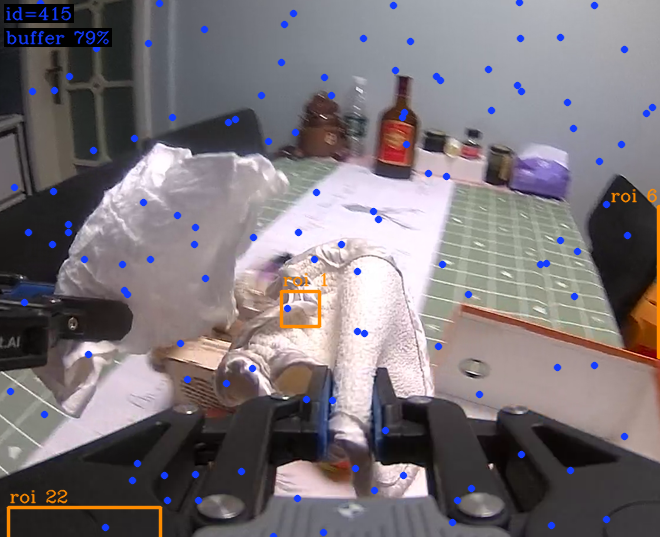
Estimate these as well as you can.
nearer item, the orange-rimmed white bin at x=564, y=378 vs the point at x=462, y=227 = The orange-rimmed white bin at x=564, y=378.
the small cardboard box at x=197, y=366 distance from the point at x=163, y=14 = 1.335 m.
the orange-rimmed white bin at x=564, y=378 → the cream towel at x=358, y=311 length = 0.332 m.
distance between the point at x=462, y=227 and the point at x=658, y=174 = 0.698 m.
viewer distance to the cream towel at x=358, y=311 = 0.149 m.
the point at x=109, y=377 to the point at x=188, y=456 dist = 0.442 m.
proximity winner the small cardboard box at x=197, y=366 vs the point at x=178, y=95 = The small cardboard box at x=197, y=366.
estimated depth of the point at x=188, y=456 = 0.075 m.
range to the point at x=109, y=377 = 0.446 m.
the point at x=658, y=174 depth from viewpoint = 0.972 m.
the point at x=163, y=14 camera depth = 1.226 m.
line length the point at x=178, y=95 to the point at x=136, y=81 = 0.200 m.
